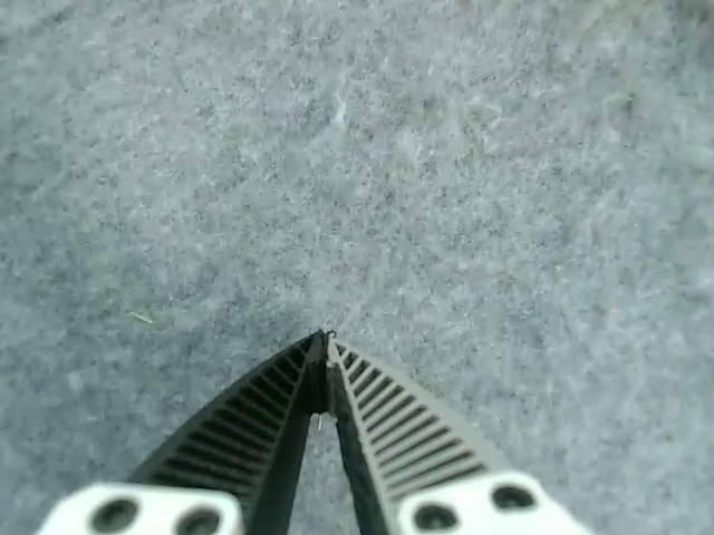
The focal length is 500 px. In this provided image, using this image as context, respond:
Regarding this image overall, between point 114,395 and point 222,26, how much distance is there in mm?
111

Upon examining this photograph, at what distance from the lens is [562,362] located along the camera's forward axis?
13.5 centimetres

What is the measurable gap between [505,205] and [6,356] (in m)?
0.15

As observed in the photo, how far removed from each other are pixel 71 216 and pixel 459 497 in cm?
13.0

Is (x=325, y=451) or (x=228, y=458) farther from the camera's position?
(x=325, y=451)

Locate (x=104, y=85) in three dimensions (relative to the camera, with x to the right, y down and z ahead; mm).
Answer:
(-75, -54, 151)

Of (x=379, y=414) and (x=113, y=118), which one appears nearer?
(x=379, y=414)

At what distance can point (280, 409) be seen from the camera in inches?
3.99

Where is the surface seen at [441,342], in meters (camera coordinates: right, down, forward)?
(0.023, 0.021, 0.137)

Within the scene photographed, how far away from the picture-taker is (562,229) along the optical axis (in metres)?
0.14

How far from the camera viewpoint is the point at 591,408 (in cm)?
13.3

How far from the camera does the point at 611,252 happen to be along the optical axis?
0.14m

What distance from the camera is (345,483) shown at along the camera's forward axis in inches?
5.27

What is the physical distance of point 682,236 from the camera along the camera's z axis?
138mm

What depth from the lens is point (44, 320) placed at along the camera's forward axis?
0.14m

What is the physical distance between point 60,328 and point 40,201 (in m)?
0.04

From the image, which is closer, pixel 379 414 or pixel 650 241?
pixel 379 414

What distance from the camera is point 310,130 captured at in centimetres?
14.5

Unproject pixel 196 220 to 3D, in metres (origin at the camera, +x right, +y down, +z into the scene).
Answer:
(-0.046, -0.013, 0.144)

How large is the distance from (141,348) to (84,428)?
26 millimetres
